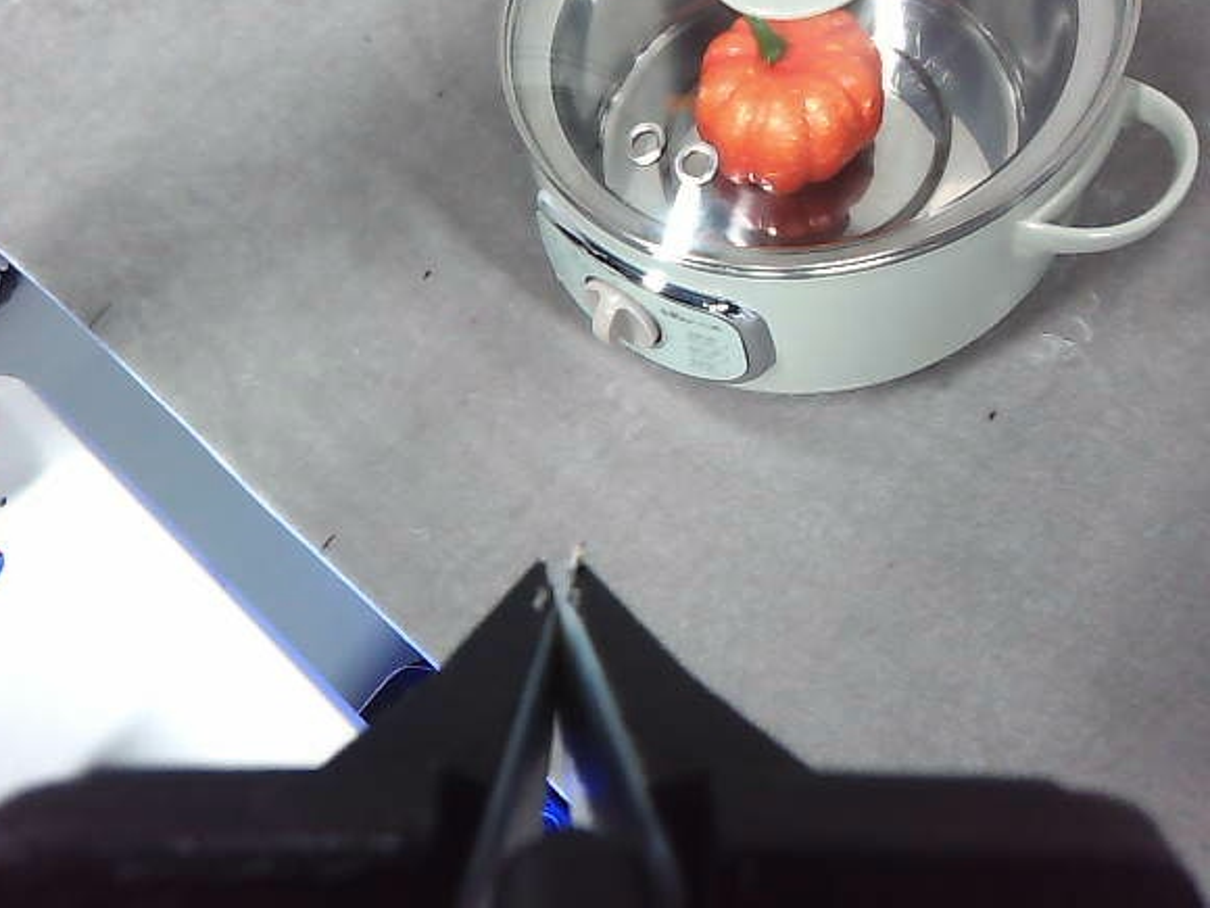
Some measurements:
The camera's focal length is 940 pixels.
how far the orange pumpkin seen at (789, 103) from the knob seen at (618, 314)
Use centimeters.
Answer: 11.3 cm
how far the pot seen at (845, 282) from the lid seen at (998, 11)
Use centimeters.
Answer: 17.8 cm
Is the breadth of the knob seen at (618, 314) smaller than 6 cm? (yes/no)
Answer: yes
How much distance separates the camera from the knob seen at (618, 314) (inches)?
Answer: 15.3 in
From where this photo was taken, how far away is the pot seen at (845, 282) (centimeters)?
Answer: 33.6 cm
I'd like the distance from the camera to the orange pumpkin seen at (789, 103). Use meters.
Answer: 0.392 m
